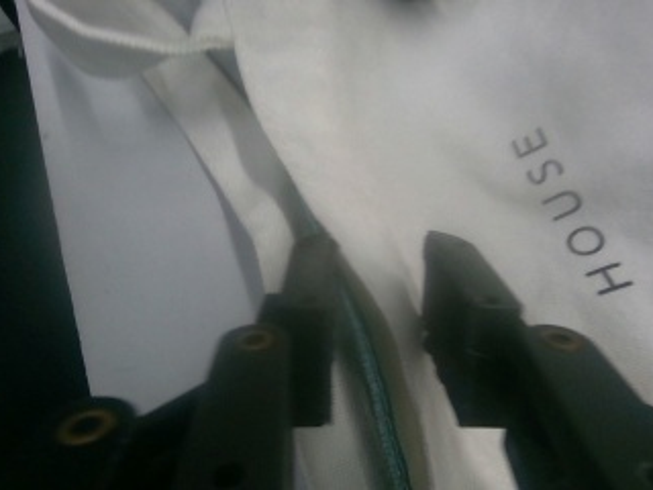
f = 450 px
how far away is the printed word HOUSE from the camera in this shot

The printed word HOUSE has a depth from the camera of 0.141 m.

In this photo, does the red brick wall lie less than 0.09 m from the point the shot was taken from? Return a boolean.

I don't see any red brick wall in this image.

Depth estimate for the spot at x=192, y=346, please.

Looking through the camera, the spot at x=192, y=346 is about 0.134 m away.

